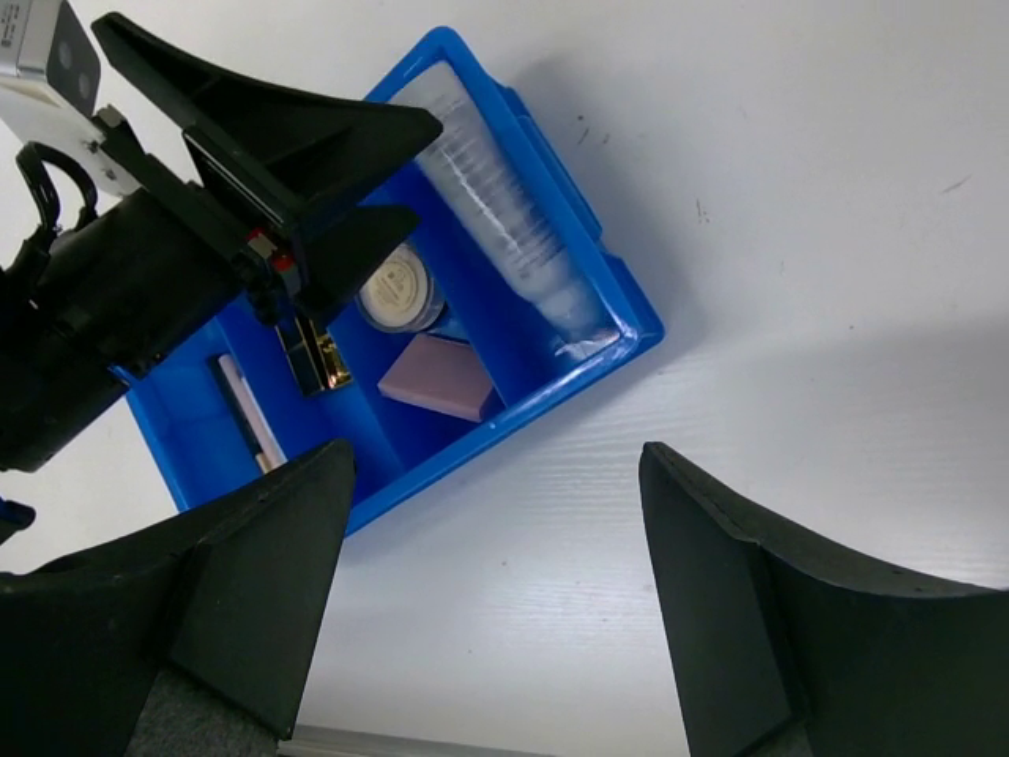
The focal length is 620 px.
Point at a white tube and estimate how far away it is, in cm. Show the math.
Position in the image: (464, 164)
Edge pixels: (413, 82), (579, 341)
Span in the image = √((579 − 413)² + (341 − 82)²) = 308 px
Real span ≈ 16.0 cm
Depth = focal length × real span ÷ span in the image = 620 × 16.0 ÷ 308 = 32.2 cm
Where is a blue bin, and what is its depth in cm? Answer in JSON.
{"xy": [407, 445], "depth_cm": 38.6}
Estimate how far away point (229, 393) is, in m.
0.50
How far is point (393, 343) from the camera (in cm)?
42.3
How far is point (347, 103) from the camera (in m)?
0.25
